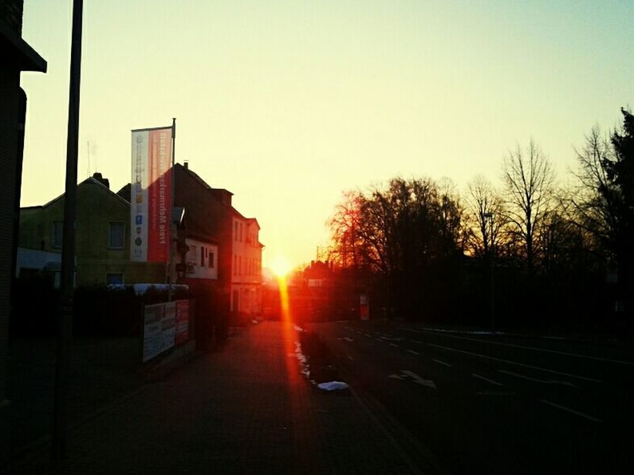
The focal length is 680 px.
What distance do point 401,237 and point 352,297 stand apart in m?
17.3

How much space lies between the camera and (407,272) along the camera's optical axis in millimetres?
63136

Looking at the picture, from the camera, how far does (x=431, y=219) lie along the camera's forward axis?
62.4 m

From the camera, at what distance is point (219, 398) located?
13.1 meters

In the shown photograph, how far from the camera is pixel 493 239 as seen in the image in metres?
53.6

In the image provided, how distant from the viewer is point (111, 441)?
28.8ft

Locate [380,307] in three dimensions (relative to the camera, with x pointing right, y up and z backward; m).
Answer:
(6.54, -7.17, -70.36)

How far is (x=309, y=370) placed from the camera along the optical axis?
19.5 meters

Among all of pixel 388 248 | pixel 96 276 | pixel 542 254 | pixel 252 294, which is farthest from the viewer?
pixel 252 294

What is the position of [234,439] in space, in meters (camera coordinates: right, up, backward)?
(-1.10, -2.69, -9.02)

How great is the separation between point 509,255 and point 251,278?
32269 millimetres

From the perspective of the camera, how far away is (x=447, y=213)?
62405 millimetres

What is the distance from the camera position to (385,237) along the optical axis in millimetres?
64159

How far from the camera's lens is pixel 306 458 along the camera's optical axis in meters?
7.97

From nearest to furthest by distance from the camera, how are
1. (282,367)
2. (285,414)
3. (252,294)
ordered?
(285,414) < (282,367) < (252,294)

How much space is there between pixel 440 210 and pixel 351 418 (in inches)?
2067

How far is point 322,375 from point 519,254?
120 feet

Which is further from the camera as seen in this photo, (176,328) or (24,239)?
(24,239)

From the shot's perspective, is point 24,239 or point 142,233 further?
point 24,239

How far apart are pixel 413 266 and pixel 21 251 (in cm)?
3615

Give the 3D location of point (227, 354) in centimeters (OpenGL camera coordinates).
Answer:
(-328, -429, -2491)

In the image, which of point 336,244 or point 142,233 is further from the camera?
point 336,244

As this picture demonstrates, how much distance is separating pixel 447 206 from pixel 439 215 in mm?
1111
